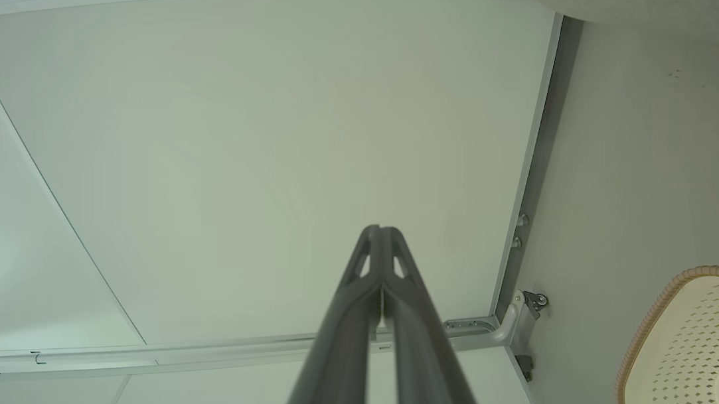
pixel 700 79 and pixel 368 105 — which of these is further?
pixel 368 105

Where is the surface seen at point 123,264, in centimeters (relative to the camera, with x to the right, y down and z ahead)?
(-67.6, 17.9, 92.7)

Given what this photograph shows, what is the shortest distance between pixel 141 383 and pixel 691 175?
4.413 feet

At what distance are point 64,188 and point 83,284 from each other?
0.988 feet

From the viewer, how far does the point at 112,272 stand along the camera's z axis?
94.0cm

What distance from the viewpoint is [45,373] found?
0.939 metres

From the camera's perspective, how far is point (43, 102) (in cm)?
70.3

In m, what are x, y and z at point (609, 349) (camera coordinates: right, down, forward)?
(0.531, 0.314, 0.655)

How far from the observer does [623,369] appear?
412mm

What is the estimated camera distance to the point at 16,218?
81.0 centimetres

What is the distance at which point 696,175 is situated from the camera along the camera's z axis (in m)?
0.462

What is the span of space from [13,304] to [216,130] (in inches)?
34.38

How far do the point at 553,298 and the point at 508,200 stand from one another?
0.290 metres

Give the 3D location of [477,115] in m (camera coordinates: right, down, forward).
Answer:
(0.271, -0.201, 0.751)

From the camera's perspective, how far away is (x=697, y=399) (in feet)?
1.311

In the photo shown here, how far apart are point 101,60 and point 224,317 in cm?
77.5

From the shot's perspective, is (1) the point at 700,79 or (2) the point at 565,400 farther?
(2) the point at 565,400

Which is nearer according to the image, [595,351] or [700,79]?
[700,79]

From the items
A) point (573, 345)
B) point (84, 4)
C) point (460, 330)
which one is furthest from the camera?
point (460, 330)

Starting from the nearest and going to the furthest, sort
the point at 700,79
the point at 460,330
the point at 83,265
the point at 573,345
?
the point at 700,79 < the point at 573,345 < the point at 83,265 < the point at 460,330

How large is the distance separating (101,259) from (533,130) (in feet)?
3.956

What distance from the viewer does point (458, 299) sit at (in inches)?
41.49

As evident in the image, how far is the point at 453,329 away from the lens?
108.2 centimetres
